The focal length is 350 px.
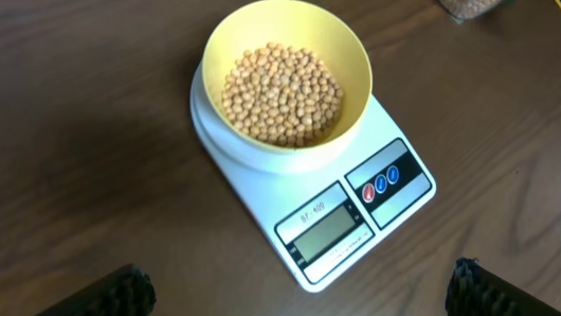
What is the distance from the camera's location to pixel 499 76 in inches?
14.71

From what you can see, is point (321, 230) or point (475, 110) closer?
point (321, 230)

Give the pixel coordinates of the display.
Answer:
[321, 232]

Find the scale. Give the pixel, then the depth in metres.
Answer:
(397, 197), 0.291 metres

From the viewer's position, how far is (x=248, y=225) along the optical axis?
0.935 ft

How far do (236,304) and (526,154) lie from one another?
326 millimetres

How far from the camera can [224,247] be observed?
10.90 inches

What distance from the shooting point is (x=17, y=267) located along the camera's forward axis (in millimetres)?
255

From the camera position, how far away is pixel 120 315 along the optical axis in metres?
0.084

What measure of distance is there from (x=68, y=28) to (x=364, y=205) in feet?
1.008

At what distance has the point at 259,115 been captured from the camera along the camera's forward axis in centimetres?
26.3

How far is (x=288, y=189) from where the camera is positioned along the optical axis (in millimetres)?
275

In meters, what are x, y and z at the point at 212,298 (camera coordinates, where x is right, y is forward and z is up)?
(-0.052, 0.264, -0.107)

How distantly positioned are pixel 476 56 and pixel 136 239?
1.294 feet

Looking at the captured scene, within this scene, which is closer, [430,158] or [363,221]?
[363,221]

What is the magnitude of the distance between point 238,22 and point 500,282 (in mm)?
235

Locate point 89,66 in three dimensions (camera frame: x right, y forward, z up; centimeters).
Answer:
(-16.8, 31.3, 8.0)

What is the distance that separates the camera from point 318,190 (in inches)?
10.97

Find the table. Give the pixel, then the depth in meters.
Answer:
(56, 132), 0.291 meters

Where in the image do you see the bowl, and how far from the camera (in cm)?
(355, 70), 26.2 cm

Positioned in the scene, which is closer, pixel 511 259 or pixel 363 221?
pixel 363 221
